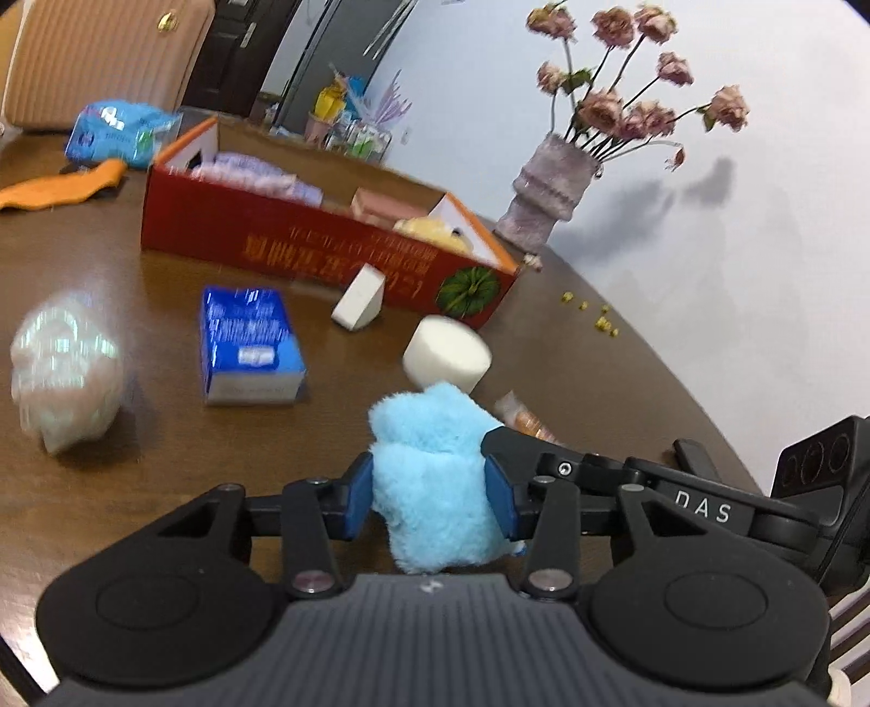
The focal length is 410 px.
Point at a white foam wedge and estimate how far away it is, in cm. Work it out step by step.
Pixel: (359, 299)
Endpoints: (345, 328), (381, 273)
Apparent size = sqrt((381 - 345)**2 + (328 - 273)**2) = 66 px
Actual size ~ 4.8 cm
Distance = focal length * actual size / apparent size = 410 * 4.8 / 66 = 29.8 cm
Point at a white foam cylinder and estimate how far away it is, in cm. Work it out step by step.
Pixel: (449, 354)
Endpoints: (410, 340), (483, 376)
Apparent size = sqrt((483 - 410)**2 + (376 - 340)**2) = 81 px
Actual size ~ 5.7 cm
Distance = focal length * actual size / apparent size = 410 * 5.7 / 81 = 28.9 cm
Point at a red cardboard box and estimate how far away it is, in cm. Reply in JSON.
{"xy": [305, 240], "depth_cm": 28.6}
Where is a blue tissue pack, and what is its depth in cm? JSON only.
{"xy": [248, 343], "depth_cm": 19.9}
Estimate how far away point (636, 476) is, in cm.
12.1
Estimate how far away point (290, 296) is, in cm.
29.5
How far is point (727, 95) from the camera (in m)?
0.43
